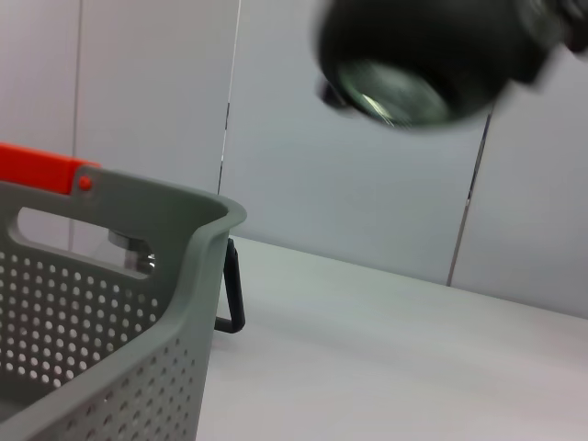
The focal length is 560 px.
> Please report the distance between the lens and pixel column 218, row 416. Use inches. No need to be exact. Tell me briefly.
Looks like 17 in.
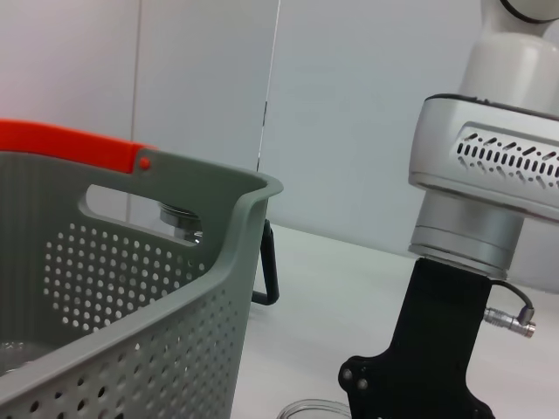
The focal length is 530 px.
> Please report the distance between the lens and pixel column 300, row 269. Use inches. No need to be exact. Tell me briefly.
Looks like 29 in.
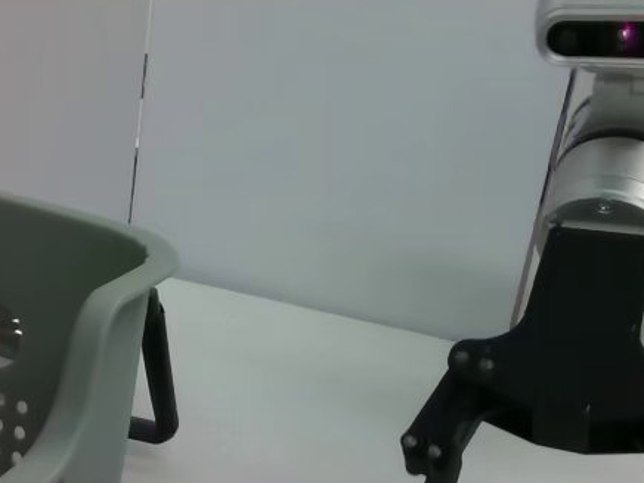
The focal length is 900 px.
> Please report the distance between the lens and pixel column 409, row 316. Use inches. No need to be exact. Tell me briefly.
Looks like 33 in.
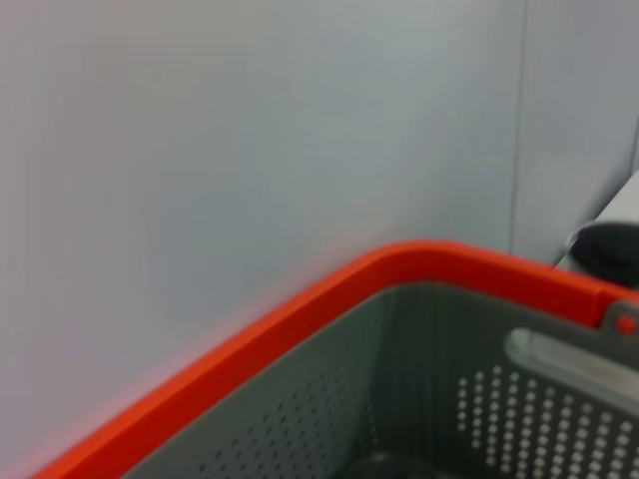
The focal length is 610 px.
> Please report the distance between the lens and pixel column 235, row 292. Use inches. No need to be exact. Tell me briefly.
Looks like 11 in.
